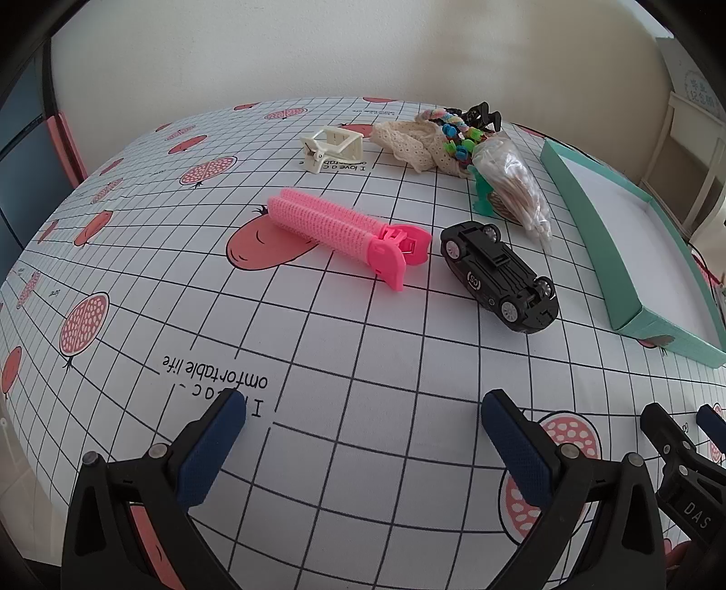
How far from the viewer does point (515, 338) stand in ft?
0.437

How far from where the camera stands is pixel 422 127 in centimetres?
23.8

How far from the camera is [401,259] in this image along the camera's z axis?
0.443 ft

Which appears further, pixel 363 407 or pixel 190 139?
pixel 190 139

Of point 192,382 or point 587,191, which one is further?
point 587,191

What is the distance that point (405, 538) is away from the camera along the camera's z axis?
0.265 ft

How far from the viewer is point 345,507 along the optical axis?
0.292 ft

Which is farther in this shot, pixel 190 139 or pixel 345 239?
pixel 190 139

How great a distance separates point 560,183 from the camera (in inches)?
9.05

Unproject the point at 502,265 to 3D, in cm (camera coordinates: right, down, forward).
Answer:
(7.1, -2.3, 12.6)

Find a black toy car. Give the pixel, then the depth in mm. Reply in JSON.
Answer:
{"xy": [499, 277], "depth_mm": 124}

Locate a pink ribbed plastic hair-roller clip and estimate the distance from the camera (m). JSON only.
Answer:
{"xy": [349, 233], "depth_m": 0.146}

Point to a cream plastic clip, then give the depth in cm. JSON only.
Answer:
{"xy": [333, 148], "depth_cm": 21.4}

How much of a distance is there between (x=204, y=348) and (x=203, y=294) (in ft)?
0.126

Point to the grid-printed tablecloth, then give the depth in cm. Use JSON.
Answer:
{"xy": [363, 363], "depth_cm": 12.6}

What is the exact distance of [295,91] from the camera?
1.563ft

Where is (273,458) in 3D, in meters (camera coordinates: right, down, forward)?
(-0.036, 0.061, 0.100)

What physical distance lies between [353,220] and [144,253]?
7.08 inches

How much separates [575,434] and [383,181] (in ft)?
0.750

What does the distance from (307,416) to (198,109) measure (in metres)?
0.846

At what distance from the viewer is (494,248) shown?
0.428 feet
